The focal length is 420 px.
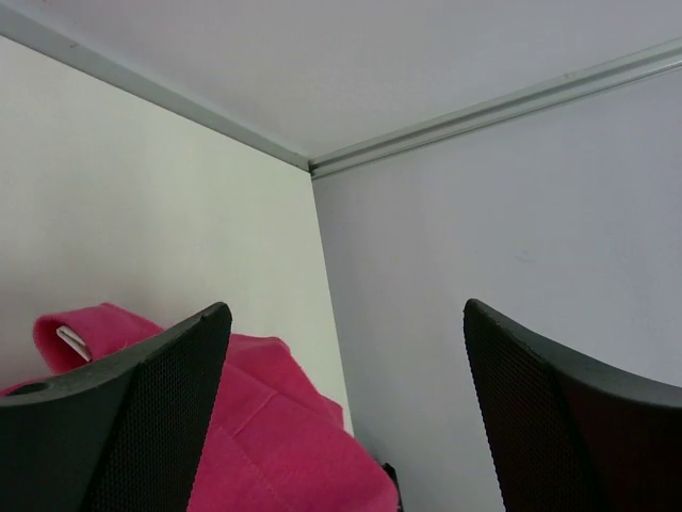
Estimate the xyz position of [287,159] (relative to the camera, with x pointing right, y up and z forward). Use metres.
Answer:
(-0.084, 0.138, 0.587)

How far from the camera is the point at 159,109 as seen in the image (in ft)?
1.231

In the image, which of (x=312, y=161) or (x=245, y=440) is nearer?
(x=245, y=440)

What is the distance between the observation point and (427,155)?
624mm

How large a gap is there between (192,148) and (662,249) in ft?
1.828

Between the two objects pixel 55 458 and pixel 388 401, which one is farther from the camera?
pixel 388 401

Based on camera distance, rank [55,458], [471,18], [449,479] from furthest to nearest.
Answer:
[449,479]
[471,18]
[55,458]

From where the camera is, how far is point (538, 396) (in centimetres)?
8.9

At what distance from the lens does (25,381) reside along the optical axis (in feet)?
0.771

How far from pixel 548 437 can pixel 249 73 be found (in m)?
0.407

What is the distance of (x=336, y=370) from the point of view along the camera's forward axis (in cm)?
59.3

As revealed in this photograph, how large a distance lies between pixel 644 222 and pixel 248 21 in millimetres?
507

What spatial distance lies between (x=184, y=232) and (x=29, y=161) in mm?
131

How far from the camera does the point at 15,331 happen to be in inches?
9.29

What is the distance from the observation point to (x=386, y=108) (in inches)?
20.62

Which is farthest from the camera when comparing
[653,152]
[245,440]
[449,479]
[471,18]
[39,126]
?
[449,479]

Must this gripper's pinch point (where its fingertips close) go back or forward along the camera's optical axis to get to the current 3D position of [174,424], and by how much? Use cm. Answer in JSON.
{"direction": "back", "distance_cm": 4.7}

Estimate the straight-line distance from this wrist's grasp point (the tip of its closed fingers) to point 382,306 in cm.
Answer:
51.0

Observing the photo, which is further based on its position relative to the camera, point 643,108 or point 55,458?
point 643,108

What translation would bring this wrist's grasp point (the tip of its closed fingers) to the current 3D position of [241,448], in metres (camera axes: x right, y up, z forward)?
(-0.049, -0.073, 0.050)

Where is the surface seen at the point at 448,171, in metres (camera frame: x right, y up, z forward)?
(0.148, 0.127, 0.612)

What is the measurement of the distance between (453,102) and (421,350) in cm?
35.2

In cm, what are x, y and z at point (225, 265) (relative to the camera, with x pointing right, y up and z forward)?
(-12.1, -0.7, 41.6)

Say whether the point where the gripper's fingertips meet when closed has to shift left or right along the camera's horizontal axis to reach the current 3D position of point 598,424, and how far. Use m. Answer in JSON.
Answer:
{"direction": "right", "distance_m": 0.043}

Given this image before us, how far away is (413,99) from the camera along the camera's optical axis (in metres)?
0.512

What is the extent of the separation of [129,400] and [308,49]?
37.0 cm

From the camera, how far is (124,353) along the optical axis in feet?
0.315
